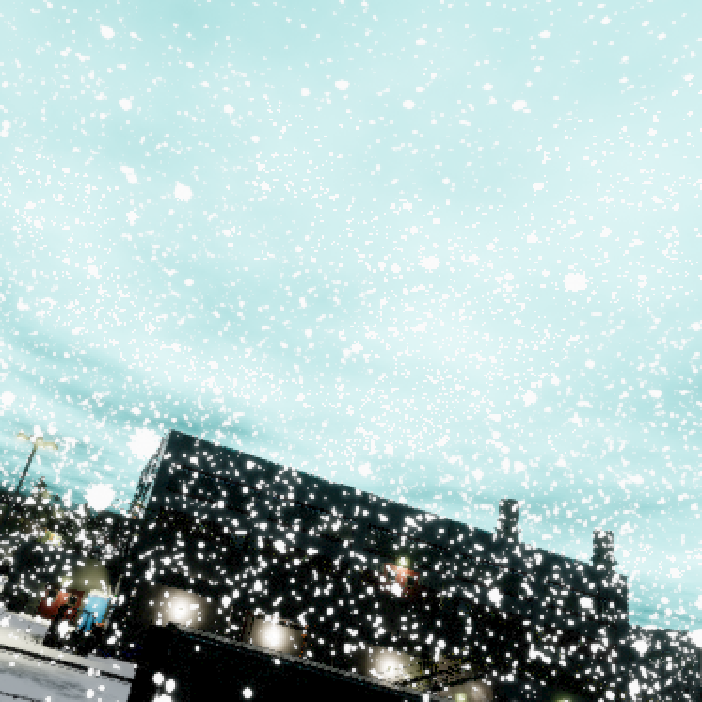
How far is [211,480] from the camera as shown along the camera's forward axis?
45.2 metres

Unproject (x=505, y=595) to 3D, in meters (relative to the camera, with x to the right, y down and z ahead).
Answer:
(11.61, 19.48, 52.17)

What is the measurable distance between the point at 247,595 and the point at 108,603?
42.4 feet

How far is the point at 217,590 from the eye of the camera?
137ft

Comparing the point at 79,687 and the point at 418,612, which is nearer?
the point at 79,687

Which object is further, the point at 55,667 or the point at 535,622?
the point at 535,622

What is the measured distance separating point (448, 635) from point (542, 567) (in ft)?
34.5

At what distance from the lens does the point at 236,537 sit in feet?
136

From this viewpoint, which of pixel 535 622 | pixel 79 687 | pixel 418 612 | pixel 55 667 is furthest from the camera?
pixel 535 622

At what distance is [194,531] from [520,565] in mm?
27277

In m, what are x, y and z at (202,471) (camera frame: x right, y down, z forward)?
(-11.63, 9.12, 44.94)

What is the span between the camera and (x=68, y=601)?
1788 inches

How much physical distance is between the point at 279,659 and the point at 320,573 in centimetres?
3170

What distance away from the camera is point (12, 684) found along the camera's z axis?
21.6 m

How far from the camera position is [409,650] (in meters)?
46.1

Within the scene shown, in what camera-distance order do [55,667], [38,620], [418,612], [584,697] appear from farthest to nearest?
[418,612], [584,697], [55,667], [38,620]

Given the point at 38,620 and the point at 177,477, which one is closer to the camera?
the point at 38,620

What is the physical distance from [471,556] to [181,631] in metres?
40.4

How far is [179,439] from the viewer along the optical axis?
147ft

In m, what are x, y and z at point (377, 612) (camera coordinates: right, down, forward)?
(1.39, 19.56, 47.31)

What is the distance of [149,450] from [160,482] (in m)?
43.4

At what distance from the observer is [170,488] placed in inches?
1715

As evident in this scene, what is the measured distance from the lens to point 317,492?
158 ft
